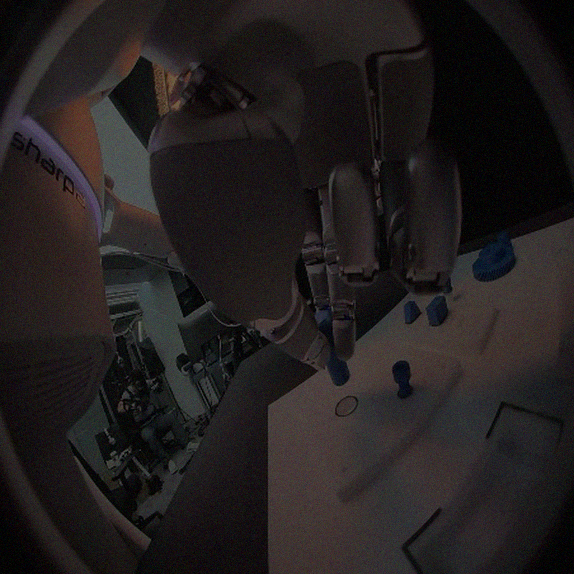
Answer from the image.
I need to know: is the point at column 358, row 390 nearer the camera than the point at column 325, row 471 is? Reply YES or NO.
NO
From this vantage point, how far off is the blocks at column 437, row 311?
Estimated at 12.8 centimetres.
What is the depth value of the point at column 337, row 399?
Somewhere near 14.9 centimetres.
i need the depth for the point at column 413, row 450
The depth is 6.3 centimetres.
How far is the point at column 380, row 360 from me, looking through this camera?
15.8 centimetres or so.
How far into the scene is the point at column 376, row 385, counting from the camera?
Estimated at 12.9 centimetres.
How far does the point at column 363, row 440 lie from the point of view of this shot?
About 9.0 centimetres from the camera.
